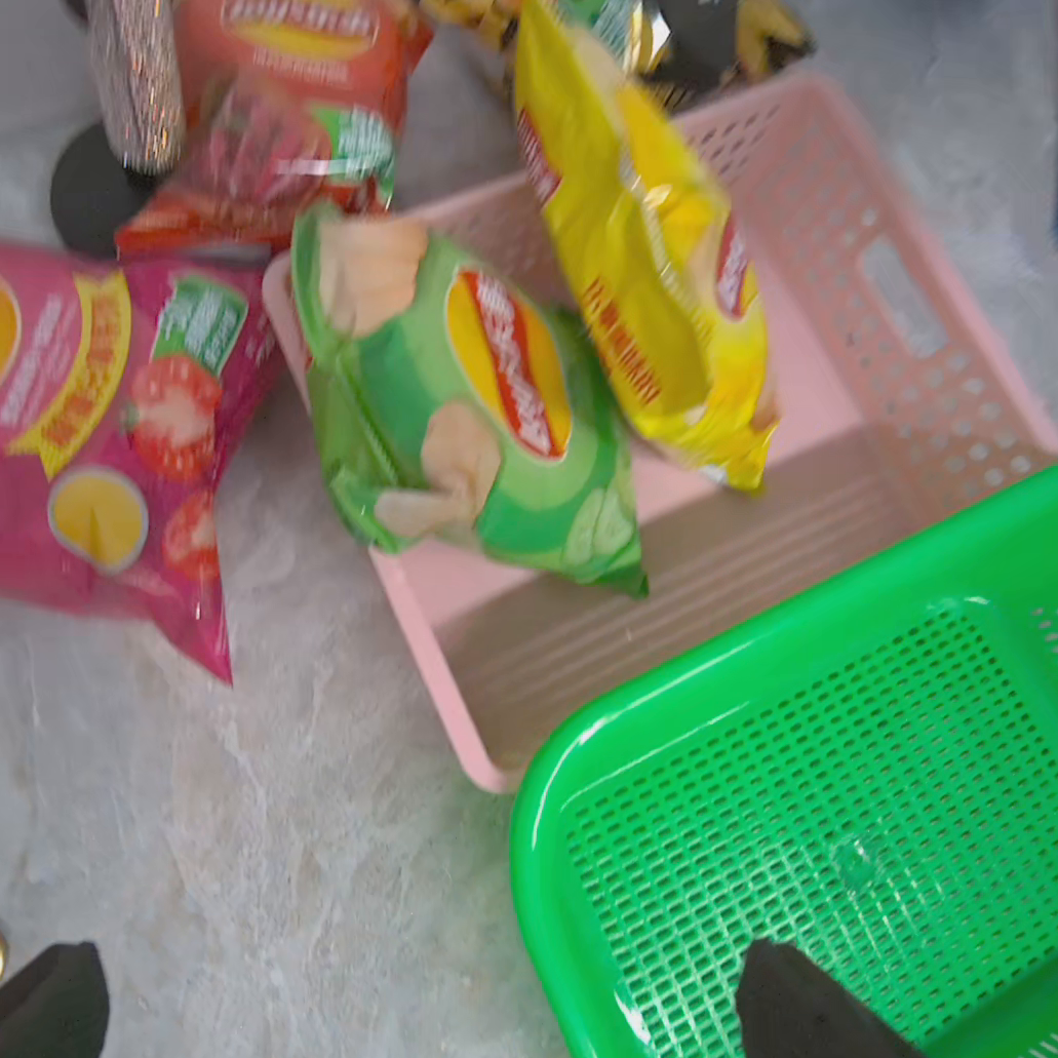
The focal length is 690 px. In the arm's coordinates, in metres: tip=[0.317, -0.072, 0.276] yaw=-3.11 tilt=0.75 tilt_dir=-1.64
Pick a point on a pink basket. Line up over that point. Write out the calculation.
Pink basket: pixel (913, 420)
Where the gripper would land: (379, 828)
Offset right in the image ≈ 0.301 m
Offset up in the image ≈ 0.207 m
Image right, in the arm's axes = (cos(yaw), sin(yaw)) = (cos(-3.11), sin(-3.11)) = (-1.000, -0.032)
Image up, in the arm's axes = (-sin(yaw), cos(yaw)) = (0.032, -1.000)
Move = offset right * image right + offset up * image up = 0.301 * (-1.000, -0.032) + 0.207 * (0.032, -1.000) = (-0.294, -0.217) m
Target = tip + move = (0.317, -0.072) + (-0.294, -0.217) = (0.023, -0.289) m
Length of the move = sqrt((-0.294)^2 + (-0.217)^2) = 0.365 m
Lined up before the move (within 0.02 m)? 0.365 >= 0.02, so no
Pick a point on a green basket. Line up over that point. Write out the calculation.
Green basket: pixel (1022, 774)
Where the gripper would land: (379, 828)
Offset right in the image ≈ 0.351 m
Offset up in the image ≈ 0.024 m
Image right, in the arm's axes = (cos(yaw), sin(yaw)) = (cos(-3.11), sin(-3.11)) = (-1.000, -0.032)
Image up, in the arm's axes = (-sin(yaw), cos(yaw)) = (0.032, -1.000)
Move = offset right * image right + offset up * image up = 0.351 * (-1.000, -0.032) + 0.024 * (0.032, -1.000) = (-0.350, -0.035) m
Target = tip + move = (0.317, -0.072) + (-0.350, -0.035) = (-0.033, -0.107) m
Length of the move = sqrt((-0.350)^2 + (-0.035)^2) = 0.352 m
Lined up before the move (within 0.02 m)? 0.352 >= 0.02, so no
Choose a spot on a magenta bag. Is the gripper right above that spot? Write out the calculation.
Magenta bag: pixel (31, 394)
Where the gripper would land: (379, 828)
Offset right in the image ≈ -0.145 m
Offset up in the image ≈ 0.161 m
Image right, in the arm's axes = (cos(yaw), sin(yaw)) = (cos(-3.11), sin(-3.11)) = (-1.000, -0.032)
Image up, in the arm's axes = (-sin(yaw), cos(yaw)) = (0.032, -1.000)
Move = offset right * image right + offset up * image up = -0.145 * (-1.000, -0.032) + 0.161 * (0.032, -1.000) = (0.150, -0.156) m
Target = tip + move = (0.317, -0.072) + (0.150, -0.156) = (0.467, -0.228) m
Length of the move = sqrt(0.150^2 + (-0.156)^2) = 0.216 m
Lined up (within 0.02 m)? 0.216 >= 0.02, so no
